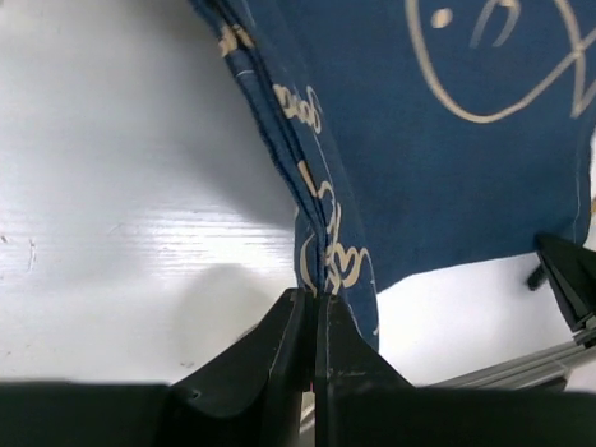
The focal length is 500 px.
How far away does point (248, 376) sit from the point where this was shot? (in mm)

84 mm

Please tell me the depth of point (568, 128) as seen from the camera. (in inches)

16.7 in

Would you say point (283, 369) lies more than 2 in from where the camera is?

yep

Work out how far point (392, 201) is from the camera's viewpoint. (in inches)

13.5 in

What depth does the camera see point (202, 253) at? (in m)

0.287 m

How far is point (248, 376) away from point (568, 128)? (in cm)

43.3 cm

